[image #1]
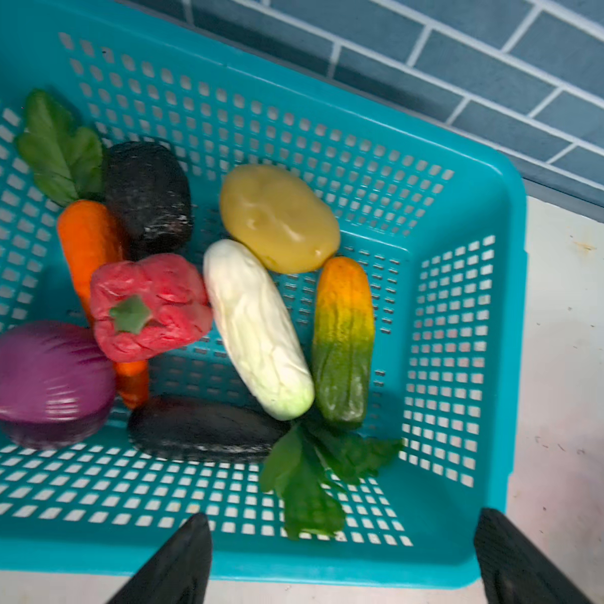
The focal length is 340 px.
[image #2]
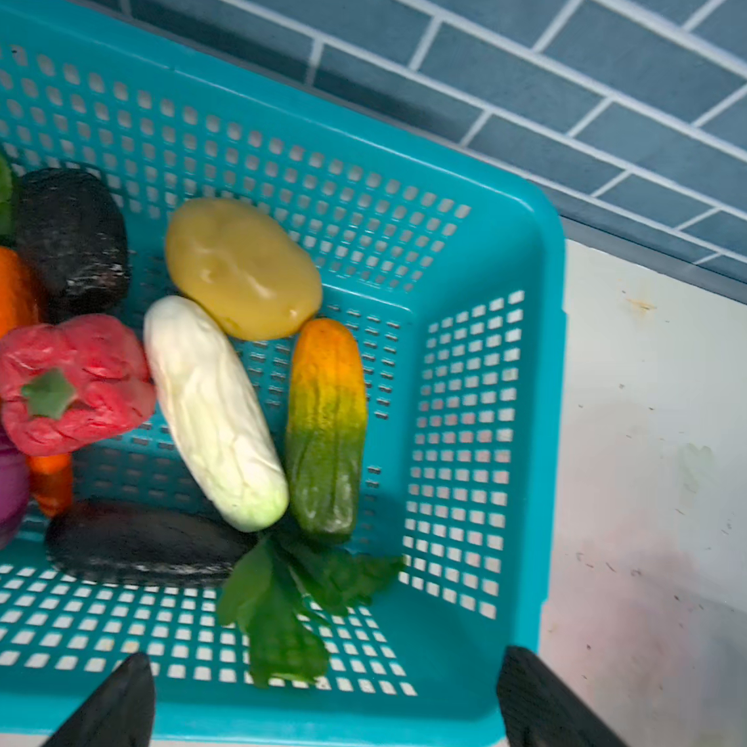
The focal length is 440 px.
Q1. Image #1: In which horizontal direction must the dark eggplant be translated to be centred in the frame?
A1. Right

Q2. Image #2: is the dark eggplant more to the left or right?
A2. Left

